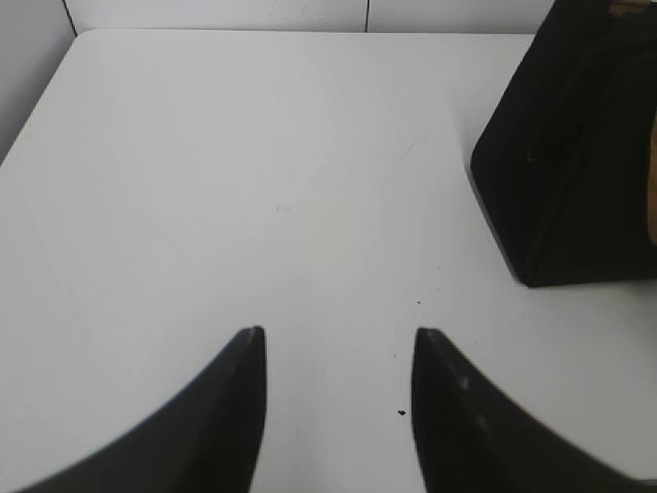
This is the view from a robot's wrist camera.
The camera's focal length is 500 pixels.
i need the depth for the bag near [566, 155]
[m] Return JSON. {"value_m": 0.339}
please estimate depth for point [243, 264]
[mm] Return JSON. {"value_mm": 421}
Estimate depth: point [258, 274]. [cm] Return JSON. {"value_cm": 41.5}
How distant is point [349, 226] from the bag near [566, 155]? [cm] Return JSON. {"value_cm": 18.9}
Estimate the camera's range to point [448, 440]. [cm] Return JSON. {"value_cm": 9.0}
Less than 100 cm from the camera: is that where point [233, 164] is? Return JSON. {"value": true}
